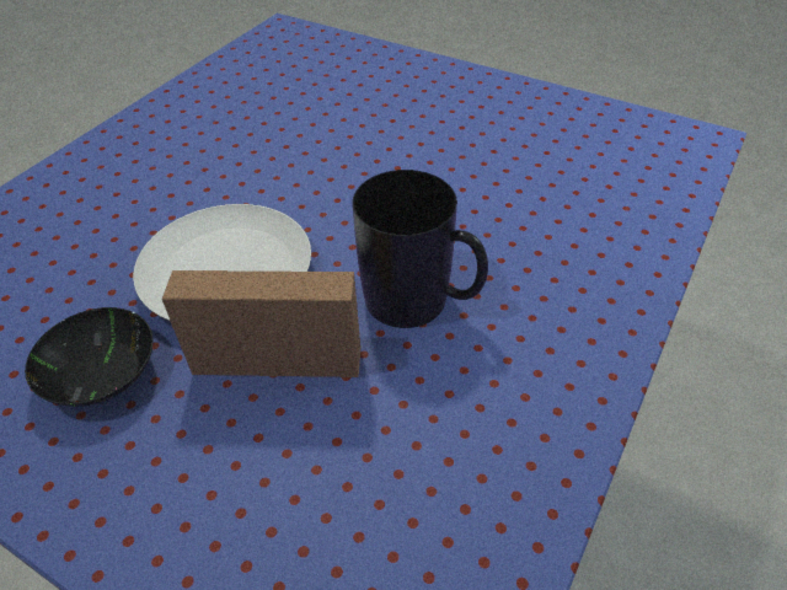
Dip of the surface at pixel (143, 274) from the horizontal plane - 44°
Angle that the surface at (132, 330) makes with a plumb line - 39°
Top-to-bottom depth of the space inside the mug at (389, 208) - 11.9 centimeters
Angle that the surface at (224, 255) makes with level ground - 0°
